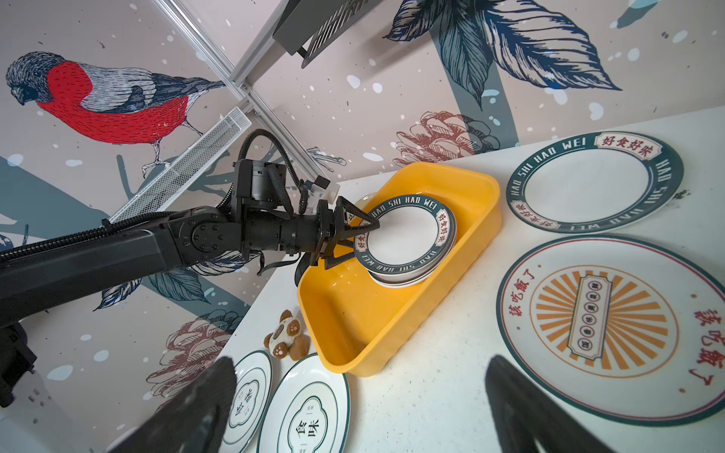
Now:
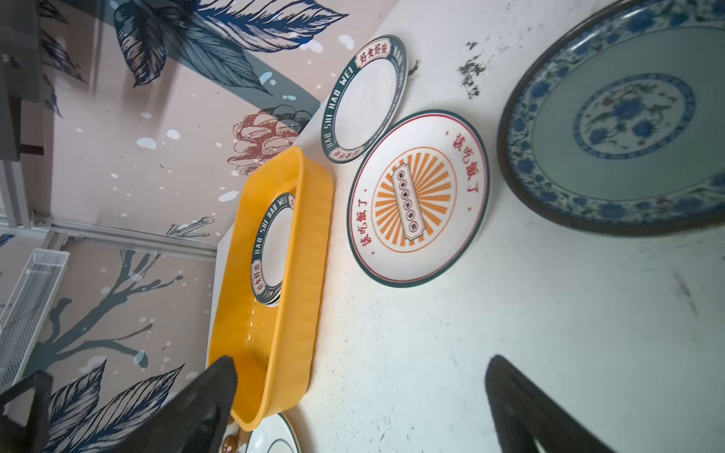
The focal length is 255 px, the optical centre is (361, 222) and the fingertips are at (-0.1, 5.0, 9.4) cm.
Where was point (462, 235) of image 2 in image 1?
[657, 409]
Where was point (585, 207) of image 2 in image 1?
out of view
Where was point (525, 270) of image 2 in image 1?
out of view
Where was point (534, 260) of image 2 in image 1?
out of view
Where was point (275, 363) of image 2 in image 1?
[377, 342]
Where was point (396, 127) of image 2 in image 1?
[619, 240]
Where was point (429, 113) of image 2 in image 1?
[682, 261]
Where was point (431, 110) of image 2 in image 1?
[686, 260]
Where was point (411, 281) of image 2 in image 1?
[556, 391]
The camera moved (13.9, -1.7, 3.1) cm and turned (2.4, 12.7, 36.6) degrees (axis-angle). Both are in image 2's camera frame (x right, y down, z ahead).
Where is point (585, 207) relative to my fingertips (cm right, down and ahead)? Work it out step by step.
Match in image 1: out of view, so can't triangulate
Estimated depth ≈ 16.9 cm
Right of the camera = (x − centre x) × depth / focal length = (585 − 361) × 16.9 / 255 = 14.8 cm
Down from the camera = (y − centre y) × depth / focal length = (207 − 222) × 16.9 / 255 = -1.0 cm
From the fingertips = (right, down, depth) − fingertips = (14.8, -1.0, 16.9) − (-0.1, 5.0, 9.4) = (14.9, -6.0, 7.5) cm
Between the fingers? no
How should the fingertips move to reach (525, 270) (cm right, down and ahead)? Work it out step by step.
Match in image 1: out of view, so can't triangulate
Estimated depth ≈ 19.1 cm
Right of the camera ≈ 12.3 cm
Down from the camera ≈ 3.4 cm
From the fingertips = (right, down, depth) − fingertips = (12.3, 3.4, 19.1) − (-0.1, 5.0, 9.4) = (12.4, -1.6, 9.7) cm
Between the fingers? no
